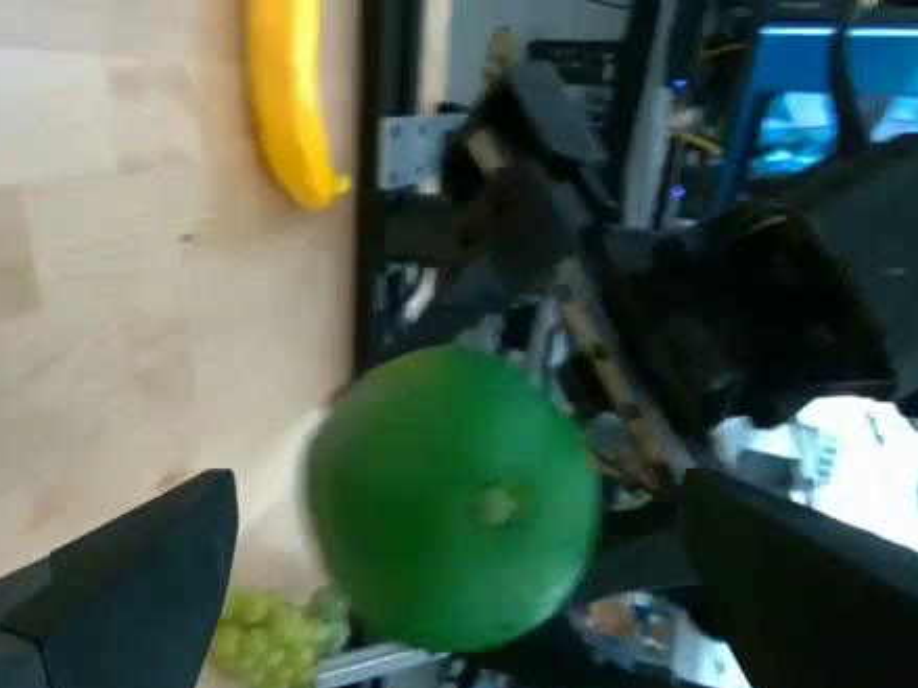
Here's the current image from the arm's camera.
> Any idea how wide the large green fruit is?
Options: 0.09 m | 0.04 m | 0.06 m | 0.02 m
0.06 m
